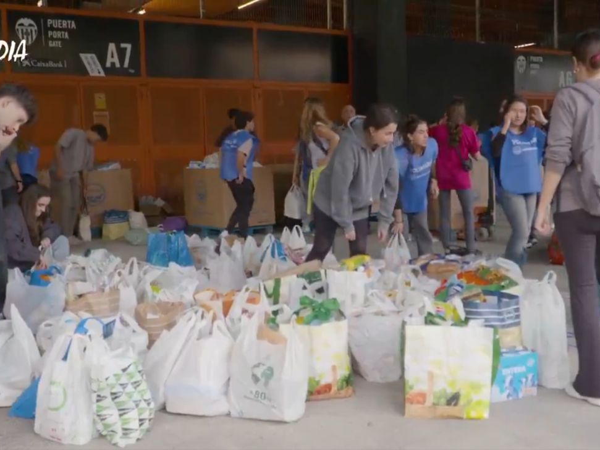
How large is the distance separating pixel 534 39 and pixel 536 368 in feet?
39.7

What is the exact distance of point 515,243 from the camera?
5269 millimetres

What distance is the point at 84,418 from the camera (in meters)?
2.75

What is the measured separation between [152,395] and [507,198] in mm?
3138

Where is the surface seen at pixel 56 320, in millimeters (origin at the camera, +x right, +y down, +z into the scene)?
(-1112, 436, 3356)

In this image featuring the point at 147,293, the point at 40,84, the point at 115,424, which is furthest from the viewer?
the point at 40,84

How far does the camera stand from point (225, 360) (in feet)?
9.82

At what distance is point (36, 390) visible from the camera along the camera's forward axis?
9.84 ft

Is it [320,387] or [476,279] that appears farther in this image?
[476,279]

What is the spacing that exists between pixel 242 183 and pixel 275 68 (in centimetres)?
345

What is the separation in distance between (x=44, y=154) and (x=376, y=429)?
6969 millimetres

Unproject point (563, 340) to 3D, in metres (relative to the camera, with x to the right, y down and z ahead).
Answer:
(1.15, 0.51, 3.28)

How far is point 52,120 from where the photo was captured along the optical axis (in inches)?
348

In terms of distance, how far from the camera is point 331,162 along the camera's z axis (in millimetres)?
4277

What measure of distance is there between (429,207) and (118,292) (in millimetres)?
4937

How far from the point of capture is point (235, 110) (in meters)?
7.93

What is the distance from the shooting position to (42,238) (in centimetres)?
499

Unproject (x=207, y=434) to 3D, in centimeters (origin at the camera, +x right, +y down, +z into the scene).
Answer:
(-36, 81, 285)

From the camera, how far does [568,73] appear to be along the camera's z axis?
46.3 feet

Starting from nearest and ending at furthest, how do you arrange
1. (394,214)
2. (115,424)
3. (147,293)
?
(115,424)
(147,293)
(394,214)

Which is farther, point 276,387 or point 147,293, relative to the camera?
point 147,293

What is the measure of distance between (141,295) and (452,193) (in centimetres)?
464

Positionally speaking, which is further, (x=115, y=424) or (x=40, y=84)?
(x=40, y=84)
